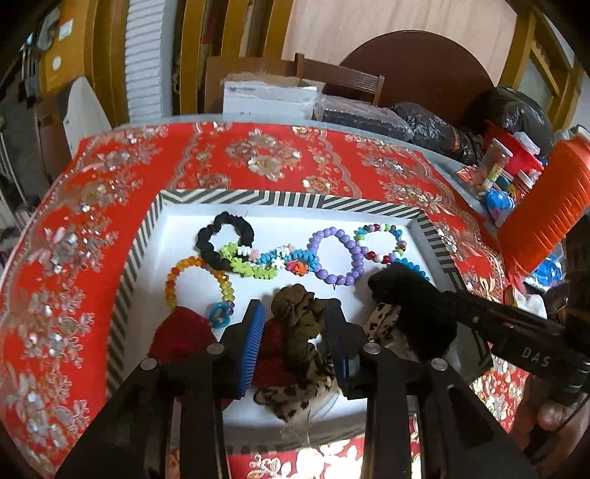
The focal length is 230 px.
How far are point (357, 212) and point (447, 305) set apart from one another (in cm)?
15.7

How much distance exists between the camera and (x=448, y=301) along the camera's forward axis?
0.142 m

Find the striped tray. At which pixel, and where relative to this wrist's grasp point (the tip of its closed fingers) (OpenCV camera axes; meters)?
(142, 235), offset (-0.138, -0.045, 0.041)

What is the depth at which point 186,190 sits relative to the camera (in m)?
0.212

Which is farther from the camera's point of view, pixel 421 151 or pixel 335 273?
pixel 421 151

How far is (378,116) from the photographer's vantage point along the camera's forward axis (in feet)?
1.933

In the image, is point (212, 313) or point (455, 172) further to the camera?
point (455, 172)

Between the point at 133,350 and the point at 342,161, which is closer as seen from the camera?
the point at 133,350

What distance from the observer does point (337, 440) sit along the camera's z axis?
101mm

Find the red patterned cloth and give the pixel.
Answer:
[258,147]

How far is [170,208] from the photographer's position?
0.221 m

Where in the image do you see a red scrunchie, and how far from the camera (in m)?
[180,331], 0.130 m

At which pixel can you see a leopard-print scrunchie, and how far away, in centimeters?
(298, 320), 16.3 centimeters

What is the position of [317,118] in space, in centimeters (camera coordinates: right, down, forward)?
(6.1, -35.5, 55.1)

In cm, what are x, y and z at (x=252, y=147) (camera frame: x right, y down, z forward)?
(-7.4, -17.5, 36.4)

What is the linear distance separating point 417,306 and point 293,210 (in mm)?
163

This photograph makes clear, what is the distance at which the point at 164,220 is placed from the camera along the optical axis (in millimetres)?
219

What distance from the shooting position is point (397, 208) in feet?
0.883

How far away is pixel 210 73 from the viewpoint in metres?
0.655

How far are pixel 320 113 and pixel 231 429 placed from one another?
664 millimetres

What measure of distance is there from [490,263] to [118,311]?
51.4cm
